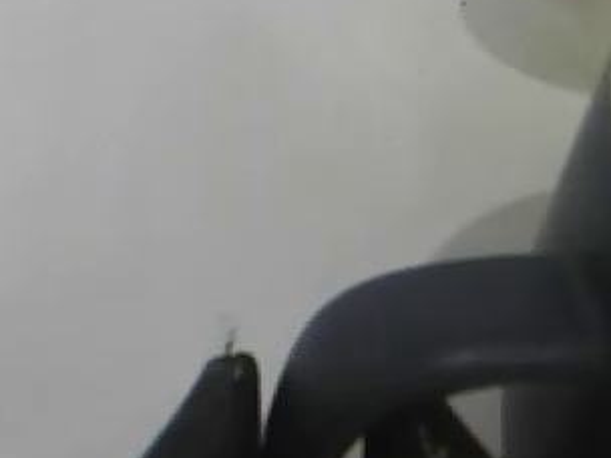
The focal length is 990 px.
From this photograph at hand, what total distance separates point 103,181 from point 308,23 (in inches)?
2.84

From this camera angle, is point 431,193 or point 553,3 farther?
point 553,3

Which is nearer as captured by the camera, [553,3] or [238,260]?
[238,260]

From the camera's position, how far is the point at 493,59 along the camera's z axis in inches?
9.39

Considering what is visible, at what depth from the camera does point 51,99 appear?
0.25 meters

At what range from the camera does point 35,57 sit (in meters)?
0.26

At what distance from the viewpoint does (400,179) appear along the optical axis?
21.4cm

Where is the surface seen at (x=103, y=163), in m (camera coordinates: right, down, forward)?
(-0.047, -0.015, 0.230)

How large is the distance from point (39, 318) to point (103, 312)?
13mm

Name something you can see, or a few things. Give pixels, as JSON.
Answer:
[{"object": "handle", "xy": [421, 340]}]

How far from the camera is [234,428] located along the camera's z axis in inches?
3.84

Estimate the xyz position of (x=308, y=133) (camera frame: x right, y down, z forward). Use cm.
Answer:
(0.1, -2.2, 22.9)

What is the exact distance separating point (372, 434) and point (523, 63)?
0.15 metres

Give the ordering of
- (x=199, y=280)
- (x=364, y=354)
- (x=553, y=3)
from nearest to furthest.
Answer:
(x=364, y=354)
(x=199, y=280)
(x=553, y=3)

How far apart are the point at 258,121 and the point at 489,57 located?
0.192 feet

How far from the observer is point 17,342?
197 mm

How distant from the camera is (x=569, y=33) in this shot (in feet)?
0.79

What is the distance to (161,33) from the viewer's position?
264mm
